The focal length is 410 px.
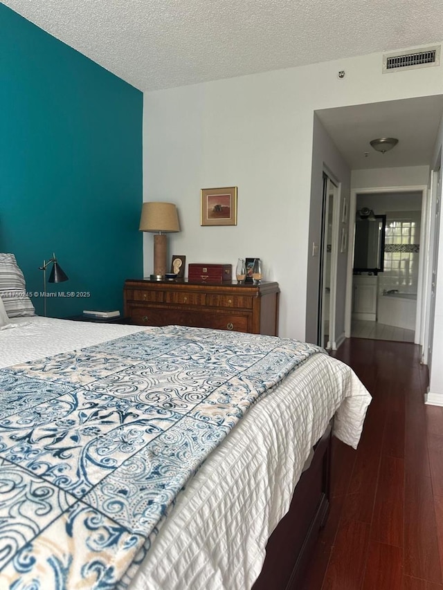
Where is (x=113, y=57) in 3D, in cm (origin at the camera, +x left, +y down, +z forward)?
(87, -192, 329)

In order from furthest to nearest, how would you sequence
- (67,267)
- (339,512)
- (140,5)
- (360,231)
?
1. (360,231)
2. (67,267)
3. (140,5)
4. (339,512)

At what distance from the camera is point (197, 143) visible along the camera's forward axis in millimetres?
3879

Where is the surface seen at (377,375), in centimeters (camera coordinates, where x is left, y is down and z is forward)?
(-150, 77, 392)

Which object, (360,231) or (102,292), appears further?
(360,231)

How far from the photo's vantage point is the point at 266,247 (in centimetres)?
368

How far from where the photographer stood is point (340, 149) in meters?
4.63

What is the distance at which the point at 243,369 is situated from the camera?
4.11 feet

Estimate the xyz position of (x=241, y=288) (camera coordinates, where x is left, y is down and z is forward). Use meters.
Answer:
(-0.16, -0.05, 3.26)

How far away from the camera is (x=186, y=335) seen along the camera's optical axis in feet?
5.86

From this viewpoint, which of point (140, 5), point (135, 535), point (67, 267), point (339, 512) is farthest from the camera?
point (67, 267)

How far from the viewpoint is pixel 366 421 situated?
281 centimetres

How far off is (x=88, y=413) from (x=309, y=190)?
10.0ft

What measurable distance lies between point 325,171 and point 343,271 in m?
1.93

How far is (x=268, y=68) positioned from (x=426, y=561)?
353cm

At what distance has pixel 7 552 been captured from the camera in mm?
465

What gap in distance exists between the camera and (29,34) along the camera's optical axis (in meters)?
2.76

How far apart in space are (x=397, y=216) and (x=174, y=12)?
238 inches

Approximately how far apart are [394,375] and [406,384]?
0.95 feet

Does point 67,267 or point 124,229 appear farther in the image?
point 124,229

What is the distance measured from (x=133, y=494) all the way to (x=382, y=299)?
23.9 feet

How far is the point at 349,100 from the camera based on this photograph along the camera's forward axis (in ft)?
10.9
